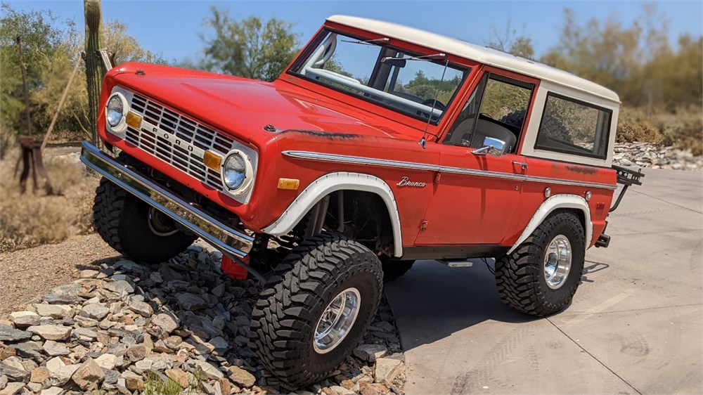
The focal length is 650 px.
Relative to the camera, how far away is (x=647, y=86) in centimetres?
654

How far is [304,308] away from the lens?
3.47m

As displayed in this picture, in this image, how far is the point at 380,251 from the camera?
4.25 metres

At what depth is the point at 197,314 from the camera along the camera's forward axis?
4492 millimetres

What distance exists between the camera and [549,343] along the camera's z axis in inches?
190

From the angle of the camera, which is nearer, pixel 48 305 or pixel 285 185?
pixel 285 185

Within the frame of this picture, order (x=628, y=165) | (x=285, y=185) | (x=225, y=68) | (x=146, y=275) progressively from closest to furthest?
1. (x=285, y=185)
2. (x=146, y=275)
3. (x=628, y=165)
4. (x=225, y=68)

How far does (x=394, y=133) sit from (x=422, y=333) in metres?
1.71

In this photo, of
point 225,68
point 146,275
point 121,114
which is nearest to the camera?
point 121,114

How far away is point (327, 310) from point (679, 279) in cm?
413

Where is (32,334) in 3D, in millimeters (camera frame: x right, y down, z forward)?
(-1830, 789, 3730)

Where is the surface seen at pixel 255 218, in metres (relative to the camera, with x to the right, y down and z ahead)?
(-0.48, 0.11, 3.28)

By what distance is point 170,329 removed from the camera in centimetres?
410

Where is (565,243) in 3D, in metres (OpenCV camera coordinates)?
(1.78, 0.38, 5.40)

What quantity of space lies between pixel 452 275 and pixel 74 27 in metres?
4.82

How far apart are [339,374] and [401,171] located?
1380mm

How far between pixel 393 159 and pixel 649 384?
7.40 ft

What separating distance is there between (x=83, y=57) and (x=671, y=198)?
7.85 metres

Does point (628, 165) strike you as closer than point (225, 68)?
Yes

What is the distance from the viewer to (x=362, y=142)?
364 cm

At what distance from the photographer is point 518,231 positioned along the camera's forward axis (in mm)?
4922

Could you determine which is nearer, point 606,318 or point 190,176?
point 190,176

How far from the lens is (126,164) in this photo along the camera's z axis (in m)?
4.11
